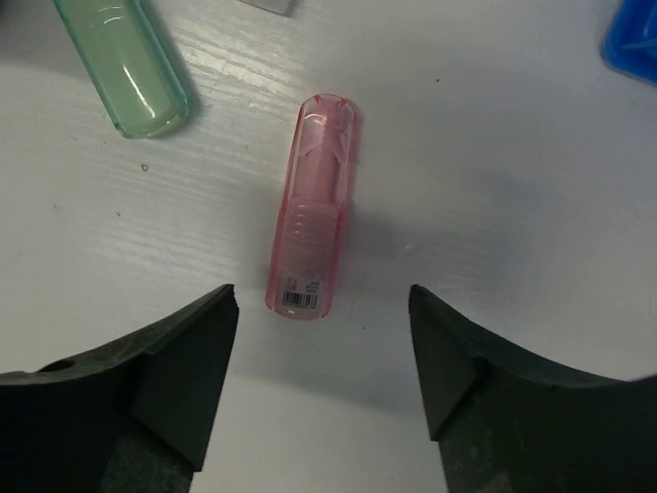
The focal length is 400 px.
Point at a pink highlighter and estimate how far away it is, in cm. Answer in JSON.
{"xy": [316, 221], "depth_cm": 14.8}
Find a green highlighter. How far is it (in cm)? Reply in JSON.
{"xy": [128, 72], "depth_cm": 13.1}
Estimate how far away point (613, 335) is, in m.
0.177
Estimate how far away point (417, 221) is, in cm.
15.9
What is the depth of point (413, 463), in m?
0.202
